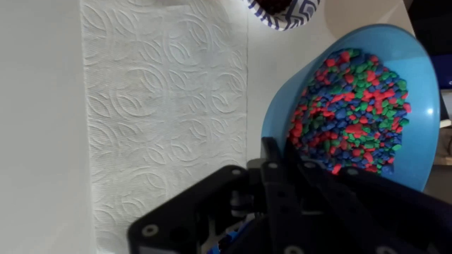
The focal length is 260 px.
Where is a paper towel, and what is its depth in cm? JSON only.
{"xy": [165, 46], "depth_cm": 26.4}
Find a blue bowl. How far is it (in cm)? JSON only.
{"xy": [385, 41], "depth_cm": 19.5}
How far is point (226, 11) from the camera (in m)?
0.301
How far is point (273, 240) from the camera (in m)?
0.072
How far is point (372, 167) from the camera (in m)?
0.224
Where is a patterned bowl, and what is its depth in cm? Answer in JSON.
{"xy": [294, 17], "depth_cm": 32.8}
